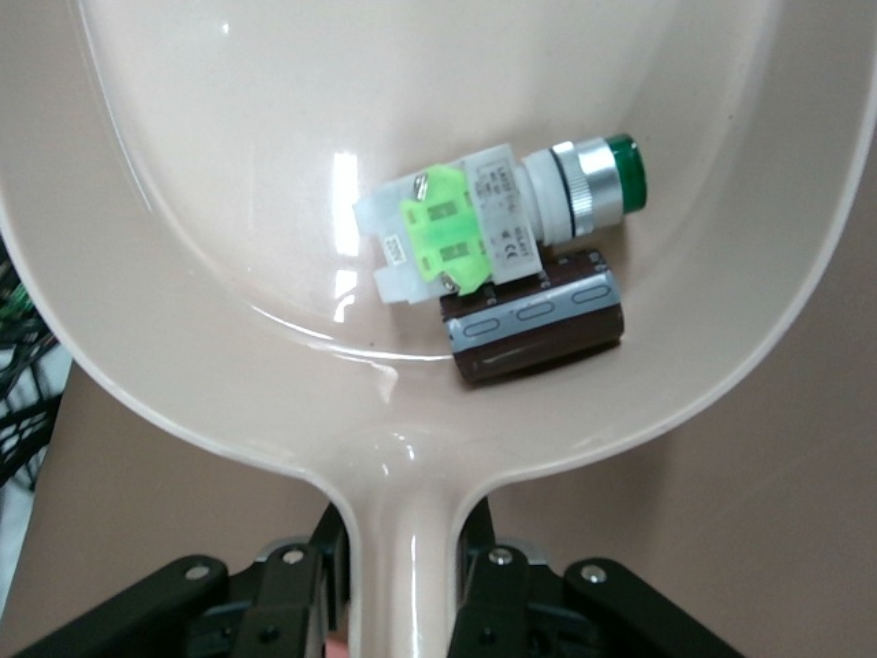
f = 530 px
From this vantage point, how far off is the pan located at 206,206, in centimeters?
Its depth is about 18.0 centimeters.

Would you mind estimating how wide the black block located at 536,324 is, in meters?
0.028 meters, roughly.

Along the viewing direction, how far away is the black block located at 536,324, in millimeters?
Estimated at 178 millimeters.

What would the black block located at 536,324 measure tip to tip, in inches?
It measures roughly 2.3 inches.

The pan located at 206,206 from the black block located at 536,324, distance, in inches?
Roughly 4.7 inches.

